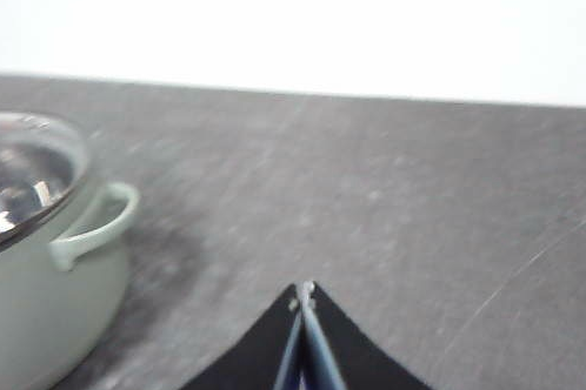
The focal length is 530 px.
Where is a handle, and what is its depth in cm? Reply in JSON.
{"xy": [67, 248], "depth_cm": 33.1}
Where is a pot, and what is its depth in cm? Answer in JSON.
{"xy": [18, 304], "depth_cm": 32.2}
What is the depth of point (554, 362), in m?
0.380
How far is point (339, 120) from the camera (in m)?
0.748
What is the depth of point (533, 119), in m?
0.717
